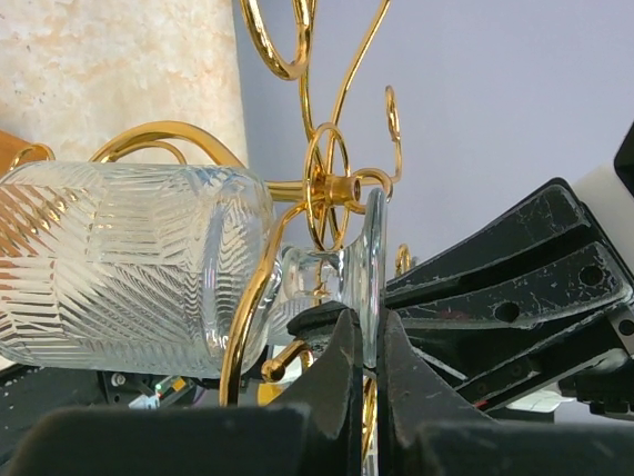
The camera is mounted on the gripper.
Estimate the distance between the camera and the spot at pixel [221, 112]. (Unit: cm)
Approx. 70.2 cm.

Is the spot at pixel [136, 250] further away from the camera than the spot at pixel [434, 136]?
No.

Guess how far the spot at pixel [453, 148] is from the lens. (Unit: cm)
Approx. 72.4 cm.

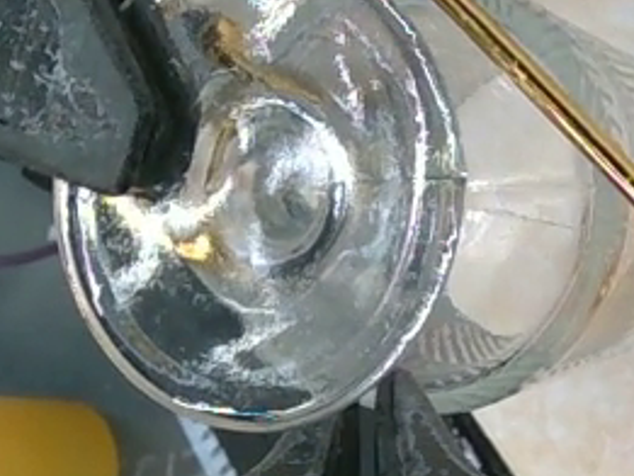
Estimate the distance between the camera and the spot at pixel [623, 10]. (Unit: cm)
Approx. 48.8 cm.

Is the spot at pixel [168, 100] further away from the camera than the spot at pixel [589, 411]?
No.

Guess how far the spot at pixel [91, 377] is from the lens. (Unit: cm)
Approx. 61.1 cm.

